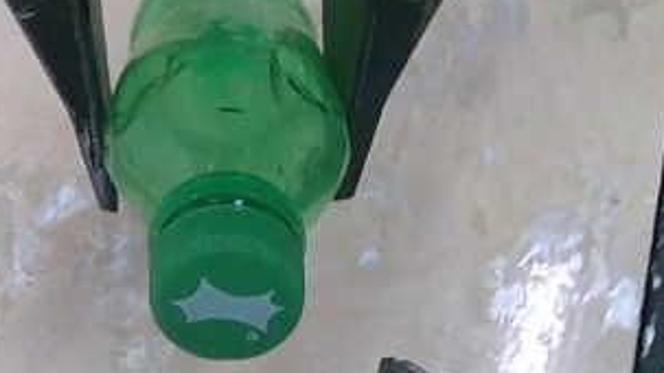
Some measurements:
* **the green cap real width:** 1.1 in.
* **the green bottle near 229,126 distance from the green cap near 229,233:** 1.5 in.
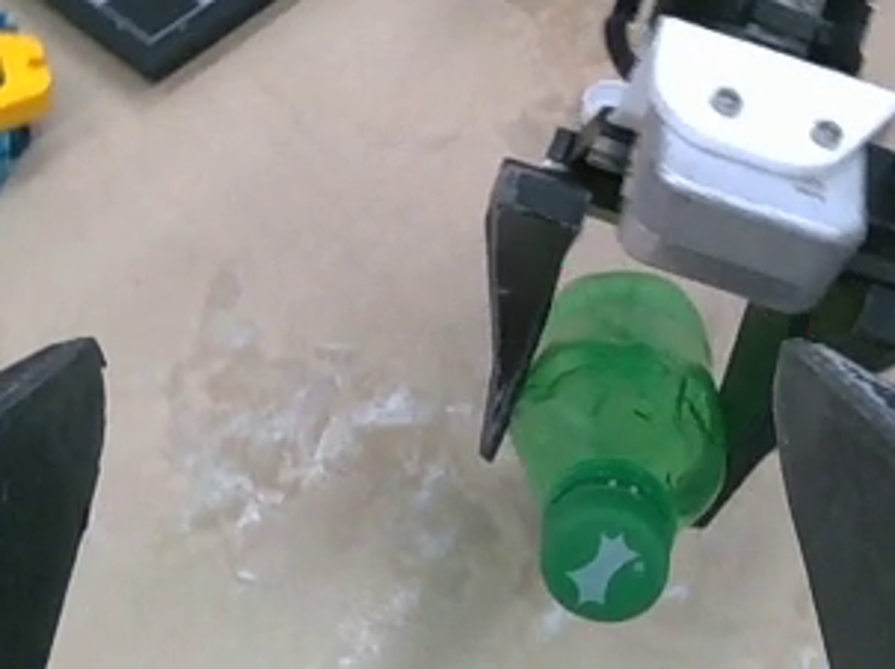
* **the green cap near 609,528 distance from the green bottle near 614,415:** 1.8 in.
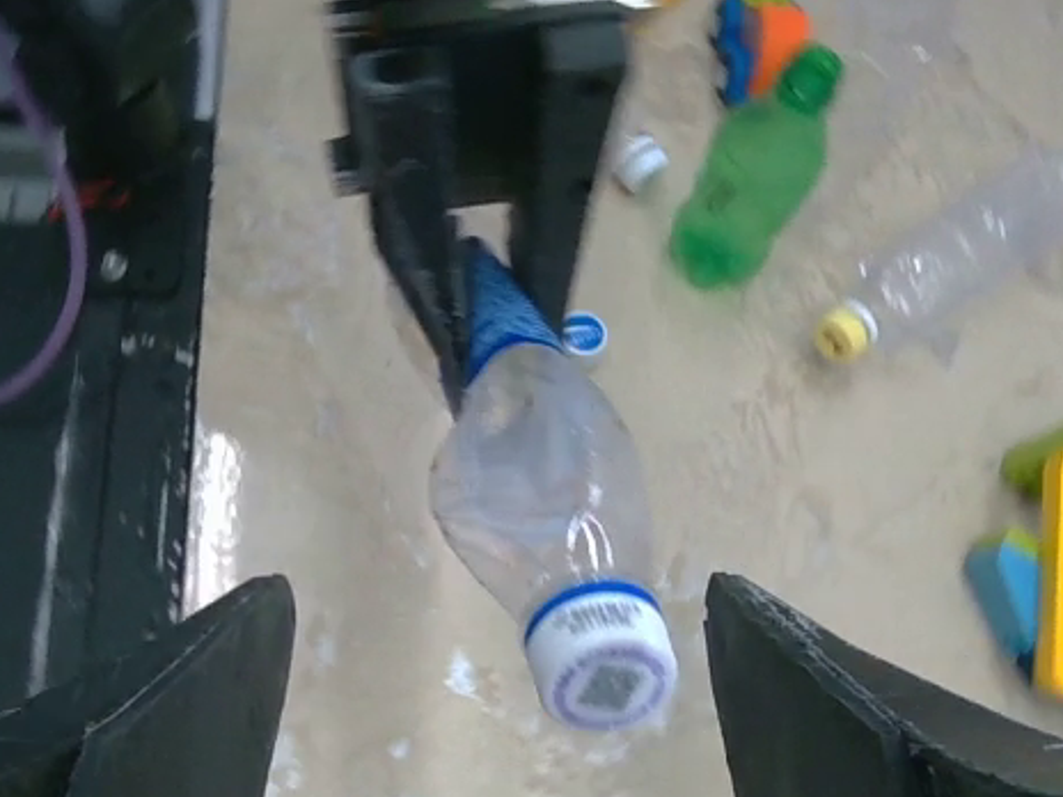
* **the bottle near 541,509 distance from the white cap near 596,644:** 1.7 in.
